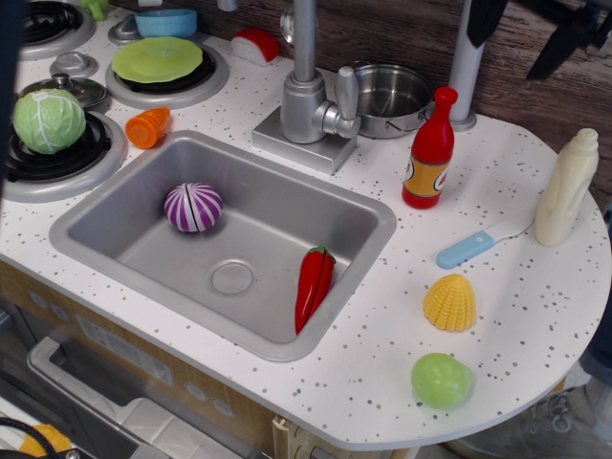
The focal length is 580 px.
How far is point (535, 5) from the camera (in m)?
0.37
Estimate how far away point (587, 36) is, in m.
0.36
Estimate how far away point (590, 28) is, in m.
0.35
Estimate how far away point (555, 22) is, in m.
0.37
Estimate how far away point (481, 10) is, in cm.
38.5
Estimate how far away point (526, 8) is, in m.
0.37
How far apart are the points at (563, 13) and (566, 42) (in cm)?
1.8
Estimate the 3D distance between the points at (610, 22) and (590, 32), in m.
0.01
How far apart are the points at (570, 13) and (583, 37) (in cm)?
1.7
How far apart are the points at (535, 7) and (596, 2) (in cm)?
3.9
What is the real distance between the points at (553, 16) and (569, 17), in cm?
1.1
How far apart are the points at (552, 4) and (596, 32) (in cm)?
3.2
